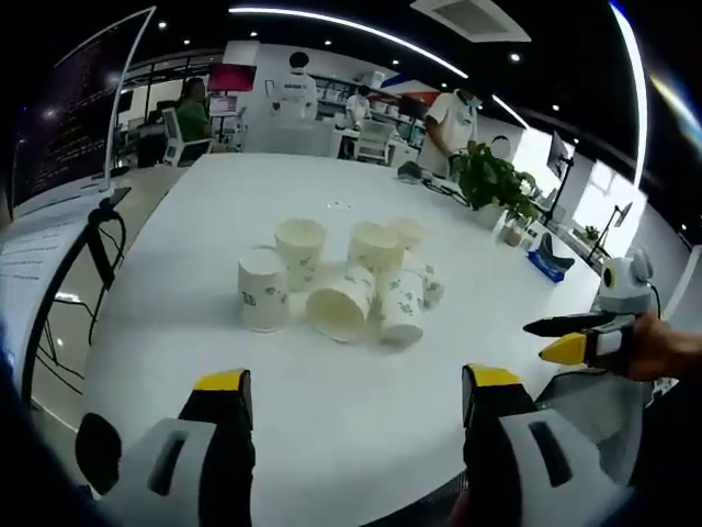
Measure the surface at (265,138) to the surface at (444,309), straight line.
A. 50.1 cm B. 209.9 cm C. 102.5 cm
C.
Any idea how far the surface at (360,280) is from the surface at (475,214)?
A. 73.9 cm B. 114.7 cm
A.
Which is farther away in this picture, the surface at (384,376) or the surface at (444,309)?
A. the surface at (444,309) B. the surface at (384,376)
A.
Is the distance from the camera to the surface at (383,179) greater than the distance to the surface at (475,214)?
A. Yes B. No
A.
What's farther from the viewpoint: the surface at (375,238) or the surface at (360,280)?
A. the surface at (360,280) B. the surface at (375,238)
B.
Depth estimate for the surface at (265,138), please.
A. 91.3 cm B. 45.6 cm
A.
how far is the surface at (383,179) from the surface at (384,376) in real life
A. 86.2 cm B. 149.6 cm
A.
